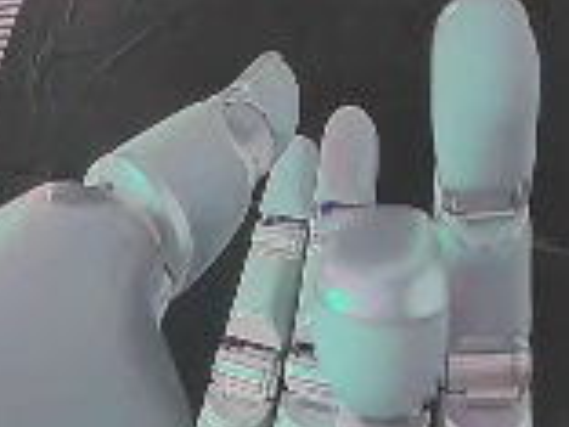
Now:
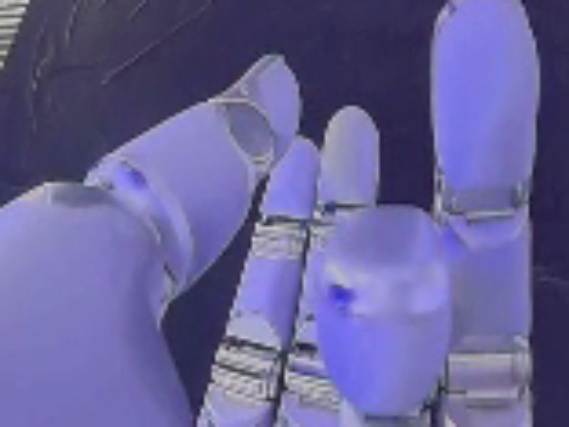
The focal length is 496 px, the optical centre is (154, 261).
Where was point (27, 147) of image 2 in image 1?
[28, 136]
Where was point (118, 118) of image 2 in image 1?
[119, 103]
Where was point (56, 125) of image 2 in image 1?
[57, 112]
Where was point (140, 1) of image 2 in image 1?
out of view
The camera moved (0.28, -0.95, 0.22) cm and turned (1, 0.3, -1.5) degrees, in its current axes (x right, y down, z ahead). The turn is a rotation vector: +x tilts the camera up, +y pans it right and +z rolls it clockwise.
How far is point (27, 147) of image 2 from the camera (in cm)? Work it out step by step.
In image 1: (28, 136)
Lens distortion: too large to triangulate
Depth by eye ≈ 108.0 cm
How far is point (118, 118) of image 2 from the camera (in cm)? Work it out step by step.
In image 1: (119, 103)
Lens distortion: too large to triangulate
Depth by eye ≈ 100.7 cm
